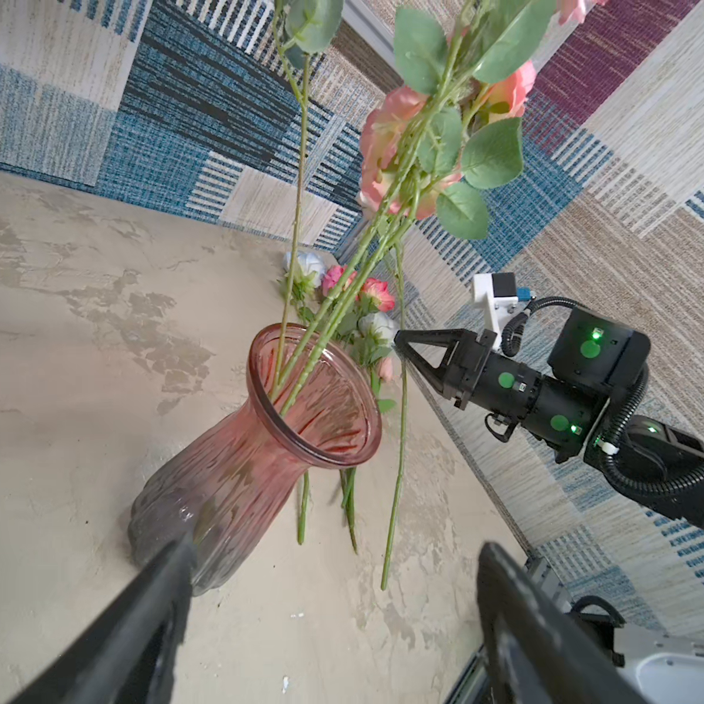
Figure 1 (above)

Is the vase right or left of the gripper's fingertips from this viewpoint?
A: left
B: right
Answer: A
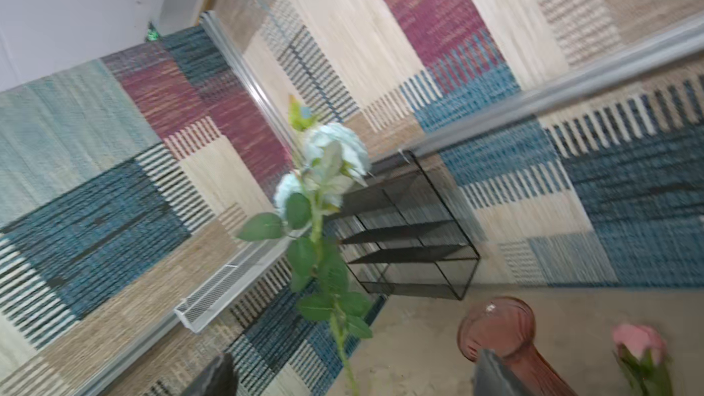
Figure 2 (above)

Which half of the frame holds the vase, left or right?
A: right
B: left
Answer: A
